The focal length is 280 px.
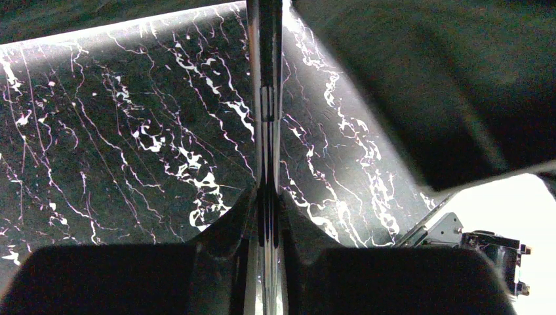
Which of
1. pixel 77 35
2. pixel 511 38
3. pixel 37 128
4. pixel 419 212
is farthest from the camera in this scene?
pixel 419 212

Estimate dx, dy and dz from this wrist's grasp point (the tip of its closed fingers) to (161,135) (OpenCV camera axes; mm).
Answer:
(-148, -51, 234)

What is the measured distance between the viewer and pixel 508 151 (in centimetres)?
8.4

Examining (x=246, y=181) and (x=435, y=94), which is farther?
(x=246, y=181)

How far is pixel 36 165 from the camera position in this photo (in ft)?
1.086

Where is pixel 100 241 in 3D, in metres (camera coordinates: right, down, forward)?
(-0.206, 0.097, 0.335)

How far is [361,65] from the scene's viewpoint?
0.280 ft

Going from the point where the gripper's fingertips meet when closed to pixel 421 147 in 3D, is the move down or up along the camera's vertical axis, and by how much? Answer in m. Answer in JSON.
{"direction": "up", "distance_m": 0.022}

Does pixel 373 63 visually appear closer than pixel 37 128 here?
Yes

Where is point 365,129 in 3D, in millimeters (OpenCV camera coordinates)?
(161, -53, 492)

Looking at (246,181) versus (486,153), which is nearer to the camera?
(486,153)

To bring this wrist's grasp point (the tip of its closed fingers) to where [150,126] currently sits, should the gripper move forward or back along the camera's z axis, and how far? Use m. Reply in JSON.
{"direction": "forward", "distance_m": 0.231}

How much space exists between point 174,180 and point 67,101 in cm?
16.6

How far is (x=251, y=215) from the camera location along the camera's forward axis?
4.16 inches

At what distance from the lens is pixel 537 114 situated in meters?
0.079

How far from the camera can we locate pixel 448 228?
496mm

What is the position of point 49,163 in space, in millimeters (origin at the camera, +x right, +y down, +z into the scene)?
(-268, 4, 335)

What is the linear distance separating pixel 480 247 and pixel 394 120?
0.379m

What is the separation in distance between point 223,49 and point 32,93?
25.5cm

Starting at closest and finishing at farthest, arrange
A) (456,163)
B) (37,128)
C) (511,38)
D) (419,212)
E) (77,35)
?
(511,38)
(456,163)
(37,128)
(77,35)
(419,212)

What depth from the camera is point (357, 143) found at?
18.92 inches

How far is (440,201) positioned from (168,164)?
46.8 cm

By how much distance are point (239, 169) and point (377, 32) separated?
1.118 feet

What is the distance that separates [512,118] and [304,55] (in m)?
0.435

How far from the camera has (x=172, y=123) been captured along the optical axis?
15.39 inches

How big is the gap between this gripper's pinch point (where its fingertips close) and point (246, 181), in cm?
26.1

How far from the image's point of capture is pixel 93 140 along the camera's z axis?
355 mm
